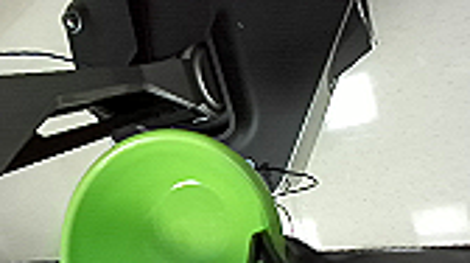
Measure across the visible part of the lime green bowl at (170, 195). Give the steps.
Real size ≈ 12.7 cm
Opposite edges: (71, 195), (269, 195)
Size in pixels = 269 − 71 = 198 px
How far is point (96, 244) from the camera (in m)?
0.166
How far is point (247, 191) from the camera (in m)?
0.159
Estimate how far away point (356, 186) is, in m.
0.729
